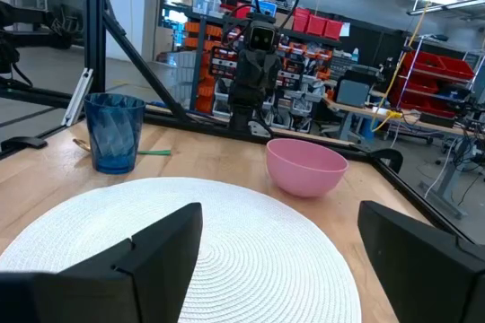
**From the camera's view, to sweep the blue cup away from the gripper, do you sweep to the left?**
yes

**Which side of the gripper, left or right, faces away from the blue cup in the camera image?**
right

